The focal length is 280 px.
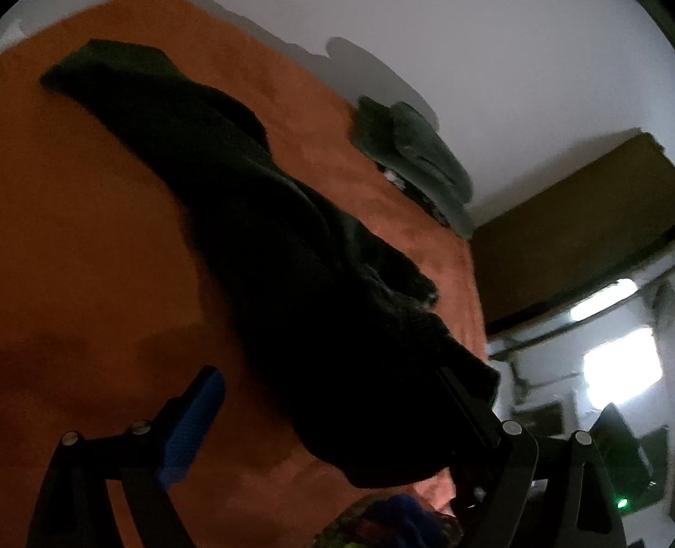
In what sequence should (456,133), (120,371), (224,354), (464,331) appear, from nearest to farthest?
(120,371), (224,354), (464,331), (456,133)

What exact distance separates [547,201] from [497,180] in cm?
27.8

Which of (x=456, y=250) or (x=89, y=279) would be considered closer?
(x=89, y=279)

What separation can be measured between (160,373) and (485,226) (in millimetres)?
1492

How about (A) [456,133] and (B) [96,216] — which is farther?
(A) [456,133]

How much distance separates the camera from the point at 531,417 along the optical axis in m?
1.876

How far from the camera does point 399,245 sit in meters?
0.607

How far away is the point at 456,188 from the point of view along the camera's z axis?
78.2 cm

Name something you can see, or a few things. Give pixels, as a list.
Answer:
- jeans [282, 254]
- brown cupboard [581, 222]

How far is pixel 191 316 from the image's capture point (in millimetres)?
260

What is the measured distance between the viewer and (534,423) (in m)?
1.825

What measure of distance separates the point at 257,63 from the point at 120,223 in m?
0.551

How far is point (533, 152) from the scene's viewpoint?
0.956m

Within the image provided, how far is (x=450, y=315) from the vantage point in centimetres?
65.0

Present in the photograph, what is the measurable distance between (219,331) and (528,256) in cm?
127.7

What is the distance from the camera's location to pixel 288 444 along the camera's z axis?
0.886 feet

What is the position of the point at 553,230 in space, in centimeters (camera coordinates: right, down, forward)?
(97.2, -20.8, 99.8)

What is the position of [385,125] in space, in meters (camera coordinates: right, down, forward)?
(0.139, -0.425, 0.726)
